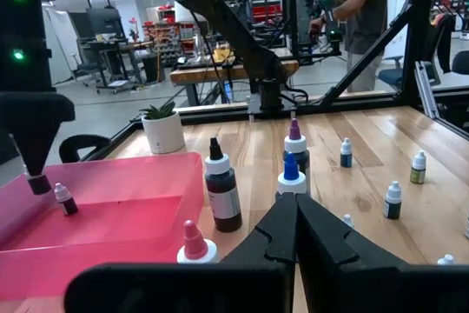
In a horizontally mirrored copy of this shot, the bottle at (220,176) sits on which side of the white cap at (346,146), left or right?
right

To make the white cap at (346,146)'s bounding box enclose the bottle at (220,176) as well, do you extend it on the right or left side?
left

